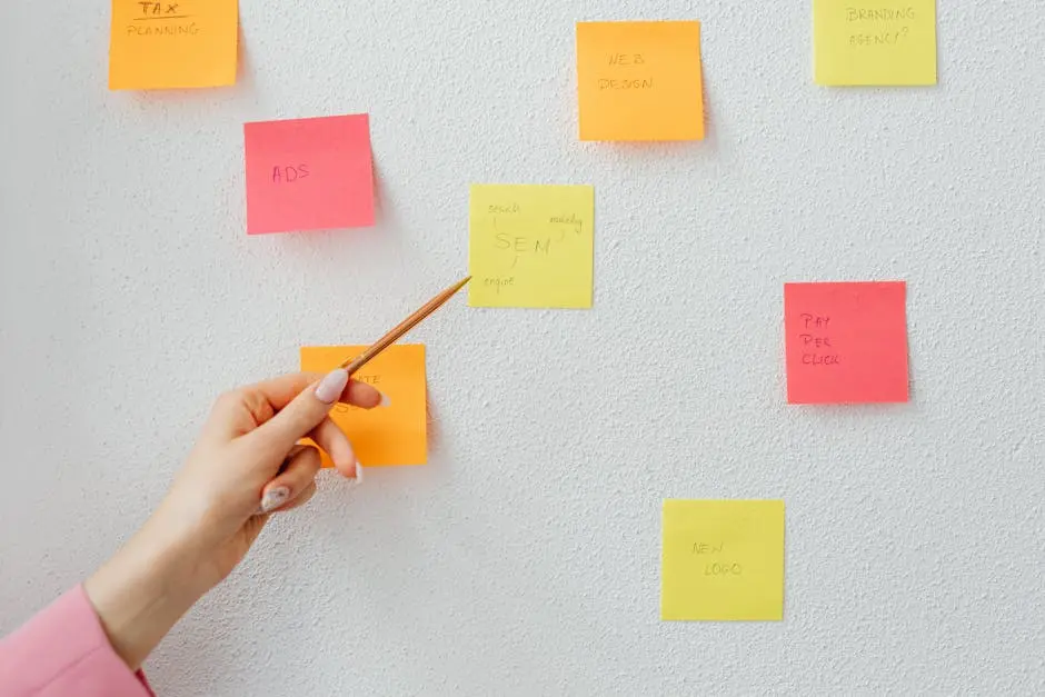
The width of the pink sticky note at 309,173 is 8 cm.
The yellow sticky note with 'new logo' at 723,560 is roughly 8 cm across.
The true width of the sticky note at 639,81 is 7 cm.
